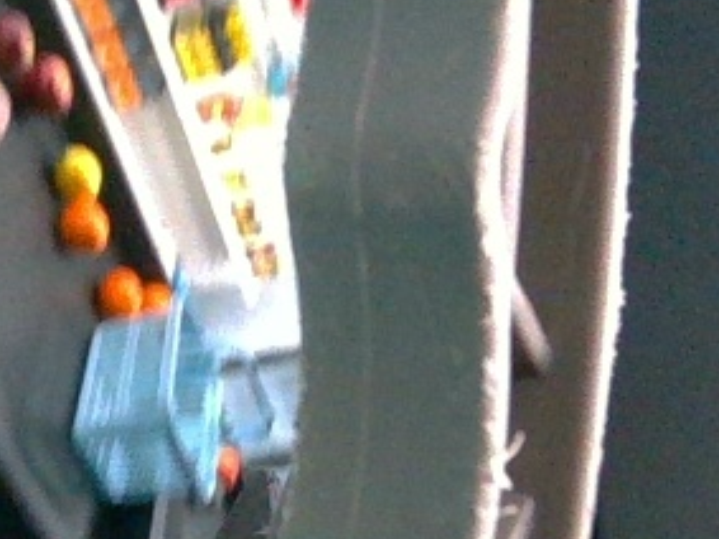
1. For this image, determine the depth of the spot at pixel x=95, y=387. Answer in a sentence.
I'd say 139.4 cm.
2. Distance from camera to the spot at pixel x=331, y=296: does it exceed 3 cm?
yep
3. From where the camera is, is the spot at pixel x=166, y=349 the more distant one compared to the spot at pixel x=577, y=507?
yep
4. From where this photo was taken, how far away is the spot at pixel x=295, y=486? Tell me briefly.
Roughly 6.1 cm.
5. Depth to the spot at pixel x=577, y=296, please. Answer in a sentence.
It's 6.5 cm away.
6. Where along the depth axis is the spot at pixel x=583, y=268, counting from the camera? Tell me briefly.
6.5 cm from the camera.
